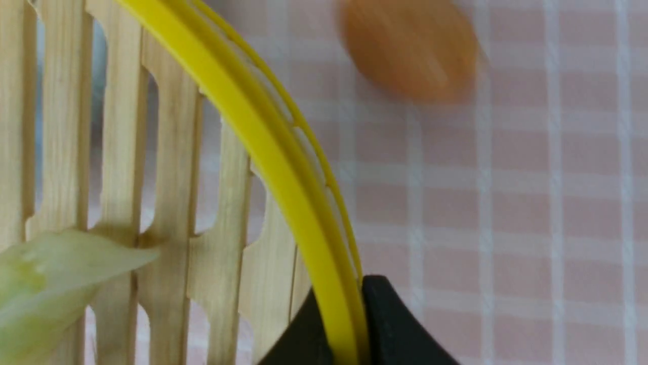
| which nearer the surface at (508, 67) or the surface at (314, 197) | The surface at (314, 197) |
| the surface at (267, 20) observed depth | 332 millimetres |
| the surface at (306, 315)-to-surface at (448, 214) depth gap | 230 millimetres |
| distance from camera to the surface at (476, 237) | 322 millimetres |
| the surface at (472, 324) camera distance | 320 millimetres |
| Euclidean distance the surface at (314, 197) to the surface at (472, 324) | 277 millimetres |
